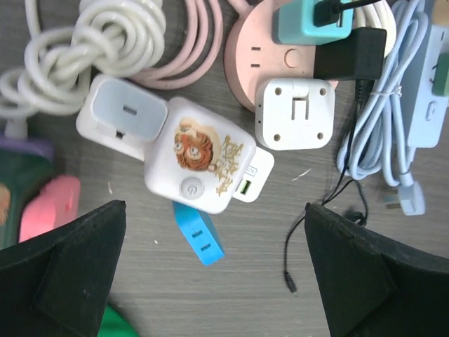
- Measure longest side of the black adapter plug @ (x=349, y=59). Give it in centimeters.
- Probably 5.2 cm.
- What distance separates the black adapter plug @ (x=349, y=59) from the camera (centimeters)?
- Roughly 21.7 cm.
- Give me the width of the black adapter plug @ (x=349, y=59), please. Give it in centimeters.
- Probably around 3.1 cm.
